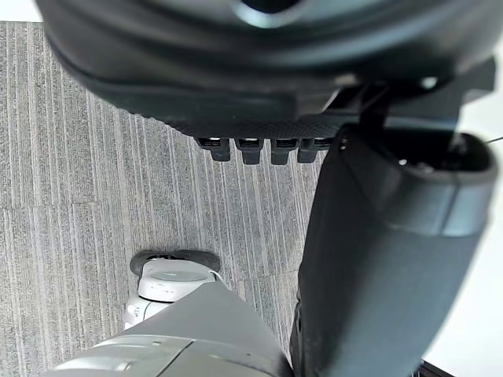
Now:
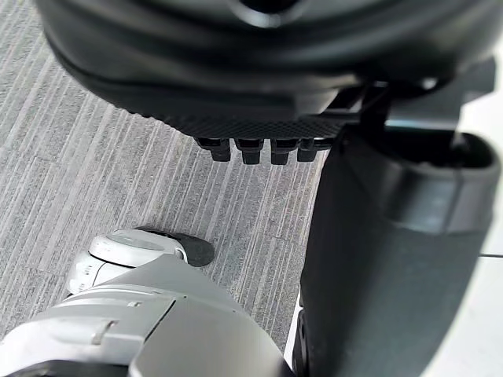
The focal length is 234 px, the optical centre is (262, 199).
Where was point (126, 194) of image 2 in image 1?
[174, 204]
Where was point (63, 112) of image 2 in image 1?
[74, 150]
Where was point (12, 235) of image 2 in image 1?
[91, 283]
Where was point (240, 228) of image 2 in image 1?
[283, 193]
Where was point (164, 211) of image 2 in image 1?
[213, 205]
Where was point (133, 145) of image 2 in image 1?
[157, 156]
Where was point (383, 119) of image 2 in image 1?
on the gripper
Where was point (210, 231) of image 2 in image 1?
[259, 206]
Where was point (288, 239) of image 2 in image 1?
hidden
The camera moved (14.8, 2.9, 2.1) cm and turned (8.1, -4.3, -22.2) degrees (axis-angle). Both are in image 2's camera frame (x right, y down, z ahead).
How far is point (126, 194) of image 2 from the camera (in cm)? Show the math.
Match in image 1: (174, 204)
Lens distortion: small
Corrected for the turn = (174, 204) rotated by (-8.1, 4.3, 22.2) degrees = (191, 206)
Shift in x = 191 - 126 = 65 px
Pixels from centre = 191 - 262 = -71 px
Depth = (focal length · move right - pixels from centre · move ahead) / shift = (234 · 14.8 - (-71) · 2.1) / 65 = (3463.2 - (-149.1)) / 65 = 3612.3 / 65 = 55.6 cm
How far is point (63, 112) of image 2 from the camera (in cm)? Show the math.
Match in image 1: (74, 150)
Lens distortion: small
Corrected for the turn = (74, 150) rotated by (-8.1, 4.3, 22.2) degrees = (130, 127)
Shift in x = 130 - 63 = 67 px
Pixels from centre = 130 - 262 = -132 px
Depth = (focal length · move right - pixels from centre · move ahead) / shift = (234 · 14.8 - (-132) · 2.1) / 67 = (3463.2 - (-277.2)) / 67 = 3740.4 / 67 = 55.8 cm
